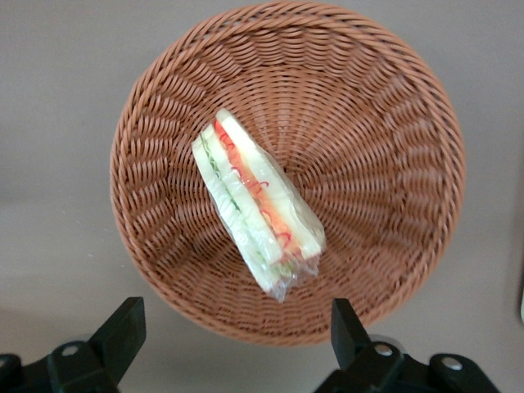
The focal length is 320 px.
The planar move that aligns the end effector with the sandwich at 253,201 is 0 cm right and 4 cm up.
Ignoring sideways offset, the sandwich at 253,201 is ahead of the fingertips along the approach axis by 7 cm.
